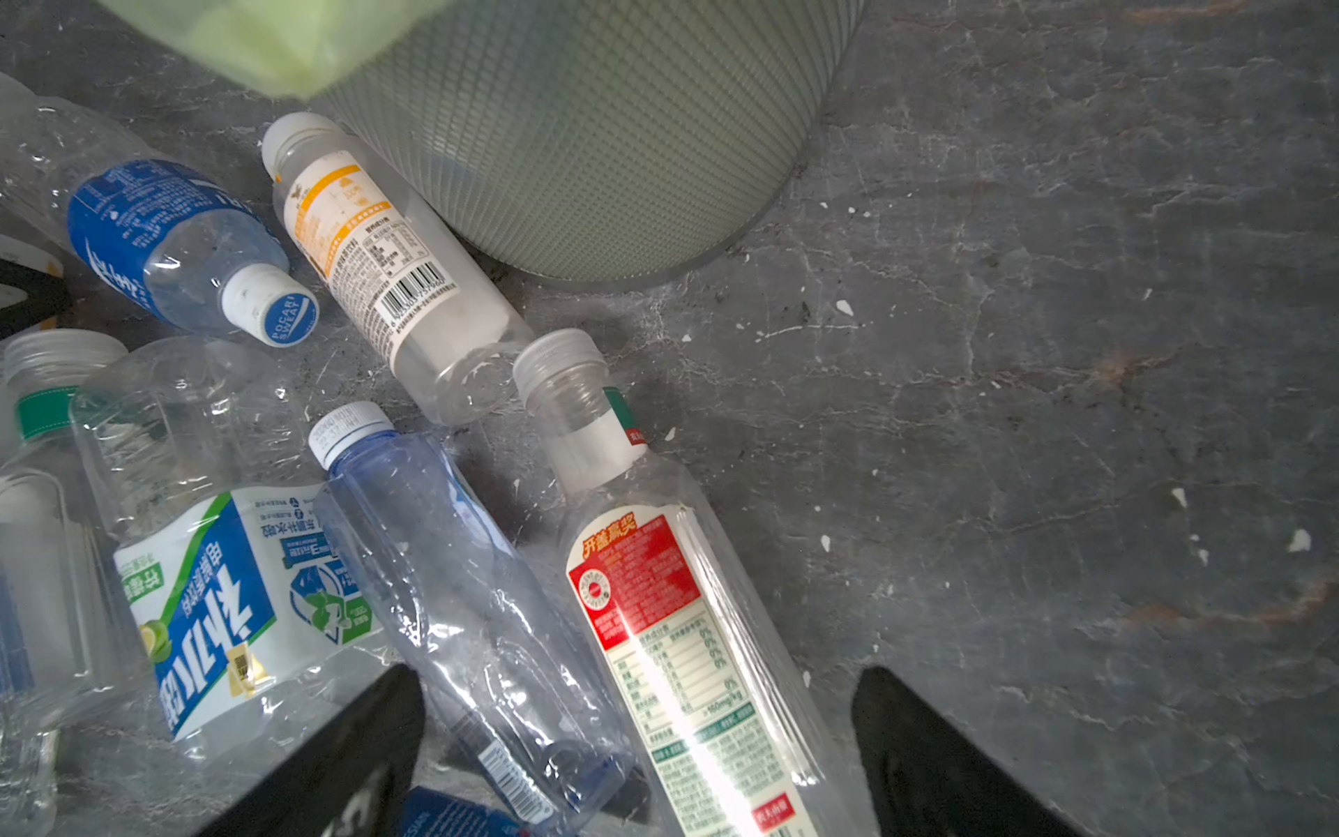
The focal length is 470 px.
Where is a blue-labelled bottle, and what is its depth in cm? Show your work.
Position in the image: (174, 242)
Edge pixels: (104, 279), (181, 164)
Size in pixels = sqrt((181 - 104)^2 + (279 - 164)^2) = 138 px
Actual size ≈ 5.9 cm
Distance = focal length * actual size / size in pixels = 470 * 5.9 / 138 = 20.1 cm
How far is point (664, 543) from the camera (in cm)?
16.2
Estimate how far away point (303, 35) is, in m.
0.064
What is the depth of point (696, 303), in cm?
23.5
